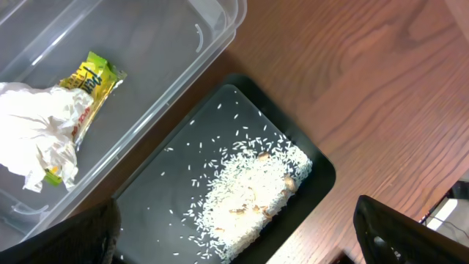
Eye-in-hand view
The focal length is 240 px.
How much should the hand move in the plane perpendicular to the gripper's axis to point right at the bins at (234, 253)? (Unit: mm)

right: 2 and down: 208

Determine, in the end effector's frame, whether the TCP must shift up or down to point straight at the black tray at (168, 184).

down

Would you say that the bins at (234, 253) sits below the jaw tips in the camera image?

yes

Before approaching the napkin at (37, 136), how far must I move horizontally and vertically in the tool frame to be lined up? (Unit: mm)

left: 180 and down: 22

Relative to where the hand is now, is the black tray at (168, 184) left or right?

left

